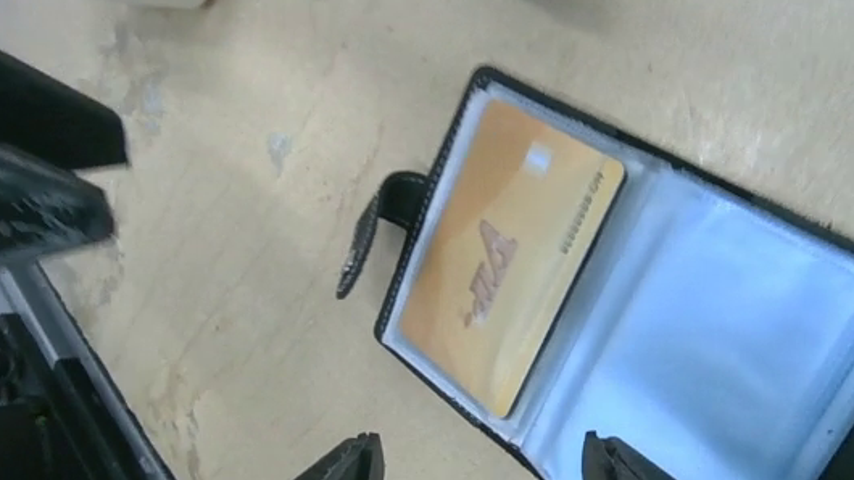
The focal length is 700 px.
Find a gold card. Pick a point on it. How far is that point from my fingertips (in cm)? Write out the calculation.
Where the fingertips would meet: pixel (483, 420), depth ≈ 14.8 cm
Gold card: pixel (538, 182), depth ≈ 20.7 cm
Forward = object depth - fingertip depth = 20.7 - 14.8 = 5.9 cm
Right of the fingertips ≈ 1.6 cm
Down from the fingertips ≈ -6.0 cm
Total distance = sqrt(forward^2 + right^2 + down^2) = sqrt(5.9^2 + 1.6^2 + (-6.0)^2) = 8.6 cm
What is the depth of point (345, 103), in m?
0.268
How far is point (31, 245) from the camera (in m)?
0.155
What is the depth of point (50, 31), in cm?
42.6
